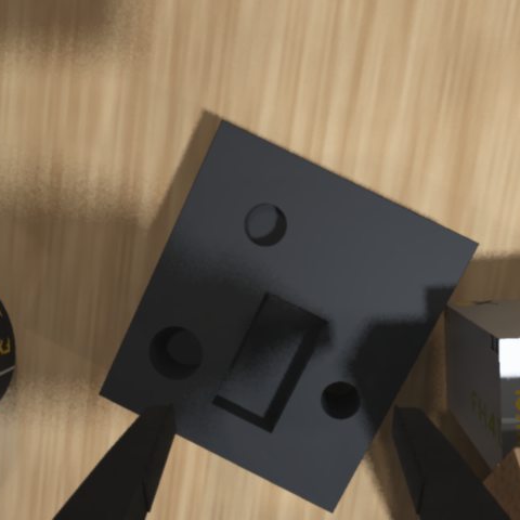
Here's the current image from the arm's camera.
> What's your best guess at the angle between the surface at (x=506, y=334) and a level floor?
89 deg
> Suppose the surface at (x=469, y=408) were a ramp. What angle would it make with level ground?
90 deg
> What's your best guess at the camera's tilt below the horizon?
81 deg
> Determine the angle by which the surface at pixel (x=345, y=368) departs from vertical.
90 deg
